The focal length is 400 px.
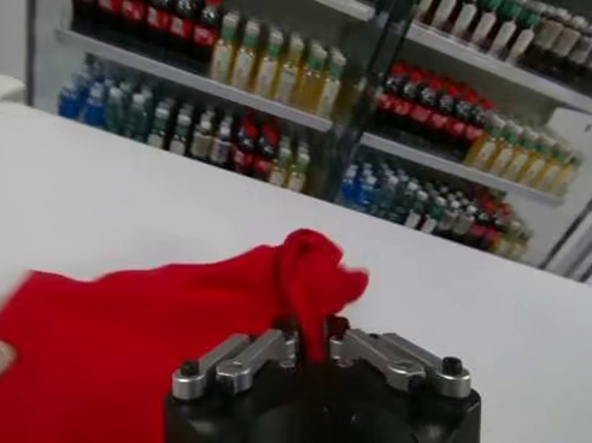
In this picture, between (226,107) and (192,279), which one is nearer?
(192,279)

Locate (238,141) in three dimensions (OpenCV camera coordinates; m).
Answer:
(-0.199, -0.274, 1.361)

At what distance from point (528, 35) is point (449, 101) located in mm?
298

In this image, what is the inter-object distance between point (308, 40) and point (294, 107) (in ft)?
0.774

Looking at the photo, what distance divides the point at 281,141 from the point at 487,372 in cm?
117.0

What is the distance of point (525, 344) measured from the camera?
475mm

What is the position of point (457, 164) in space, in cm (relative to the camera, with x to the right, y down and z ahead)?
(57.1, -20.2, 142.5)

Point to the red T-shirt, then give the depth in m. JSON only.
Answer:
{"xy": [139, 337], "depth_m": 0.278}

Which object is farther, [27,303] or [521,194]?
[521,194]

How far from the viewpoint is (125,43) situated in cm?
118.3

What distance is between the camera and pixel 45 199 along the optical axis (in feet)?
1.255

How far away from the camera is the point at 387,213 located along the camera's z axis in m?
1.533

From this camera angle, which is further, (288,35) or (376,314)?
(288,35)

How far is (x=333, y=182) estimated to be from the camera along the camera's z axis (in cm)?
134.1

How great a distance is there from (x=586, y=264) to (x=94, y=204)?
9.790 feet

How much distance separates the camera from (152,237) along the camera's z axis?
0.394 m

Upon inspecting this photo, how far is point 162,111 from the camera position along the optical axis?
130.4 cm

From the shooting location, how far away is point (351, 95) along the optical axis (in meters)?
1.247
